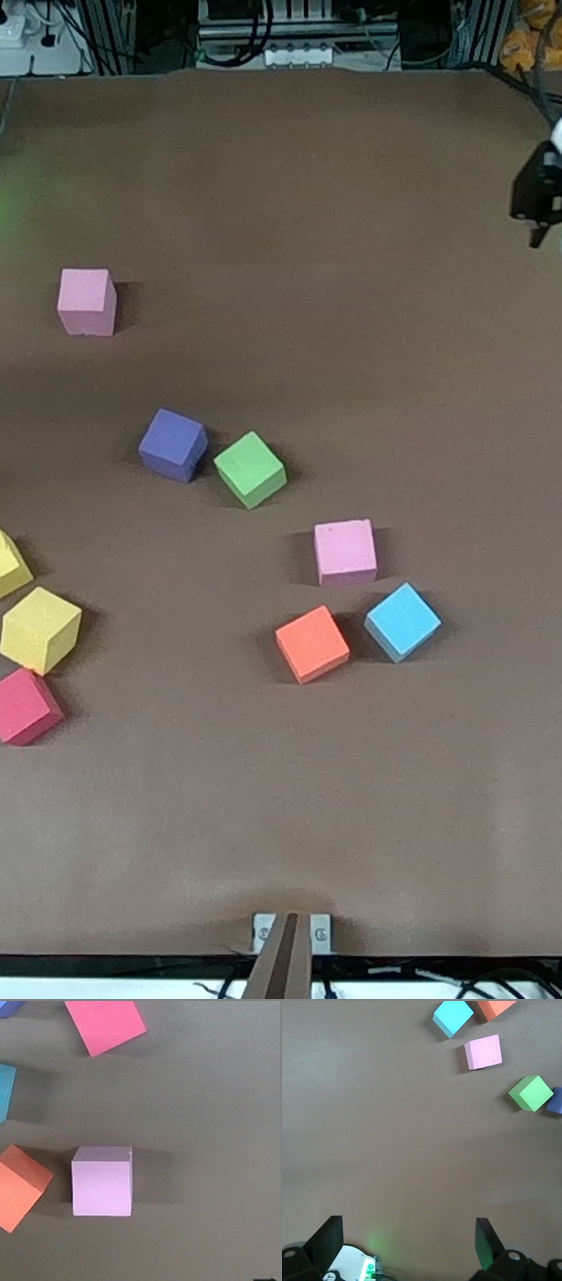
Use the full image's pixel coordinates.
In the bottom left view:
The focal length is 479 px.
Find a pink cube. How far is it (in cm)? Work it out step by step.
Location: (103, 1181)
Opposite edges: (72, 1181), (132, 1181)
Size in the image = 132 − 72 = 60 px
True size ≈ 6.1 cm
Depth = focal length × true size / size in the image = 479 × 6.1 / 60 = 48.7 cm
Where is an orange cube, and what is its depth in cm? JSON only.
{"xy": [9, 1187], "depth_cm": 48.9}
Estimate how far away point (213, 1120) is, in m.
0.531
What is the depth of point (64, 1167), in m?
0.548
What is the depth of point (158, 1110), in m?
0.531
